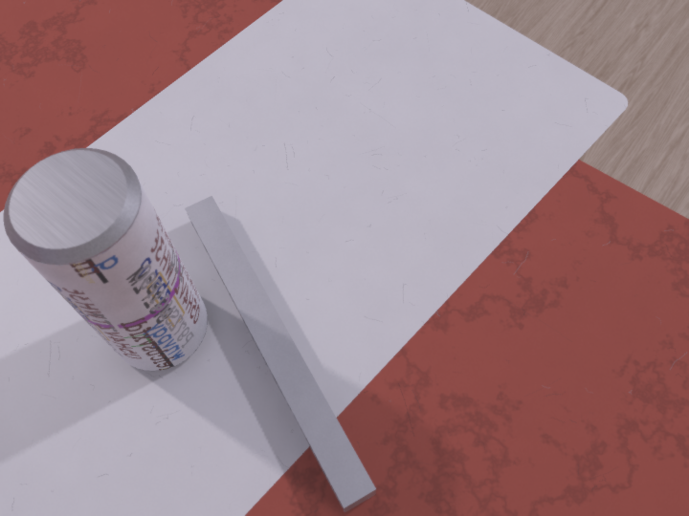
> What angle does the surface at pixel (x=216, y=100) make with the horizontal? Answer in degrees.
0
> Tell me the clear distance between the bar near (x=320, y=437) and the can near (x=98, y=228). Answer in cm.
1.5
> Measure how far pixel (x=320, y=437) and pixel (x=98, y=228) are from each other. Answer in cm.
15.0
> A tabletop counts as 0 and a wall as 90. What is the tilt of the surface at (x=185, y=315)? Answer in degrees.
90
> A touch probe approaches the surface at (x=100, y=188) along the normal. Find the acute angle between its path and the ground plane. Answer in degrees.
90
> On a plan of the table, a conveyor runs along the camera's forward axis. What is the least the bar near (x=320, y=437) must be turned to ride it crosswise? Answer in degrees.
61
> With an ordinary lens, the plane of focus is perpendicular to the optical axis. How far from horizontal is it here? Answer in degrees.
28
